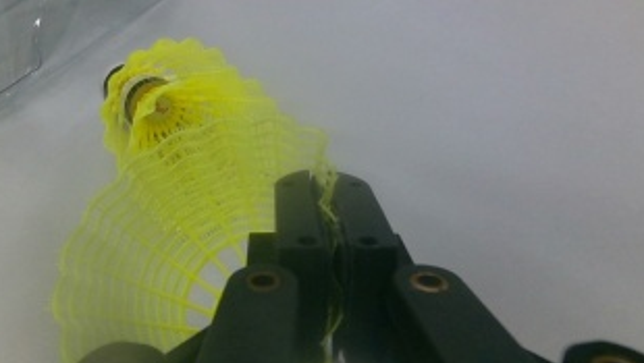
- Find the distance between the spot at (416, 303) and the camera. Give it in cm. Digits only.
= 7.0
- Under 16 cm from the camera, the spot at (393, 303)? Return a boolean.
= true
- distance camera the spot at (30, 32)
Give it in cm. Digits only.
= 29.5
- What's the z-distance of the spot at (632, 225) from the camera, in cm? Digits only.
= 17.8
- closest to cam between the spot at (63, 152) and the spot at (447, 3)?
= spot at (63, 152)
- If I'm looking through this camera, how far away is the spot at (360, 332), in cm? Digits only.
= 8.3
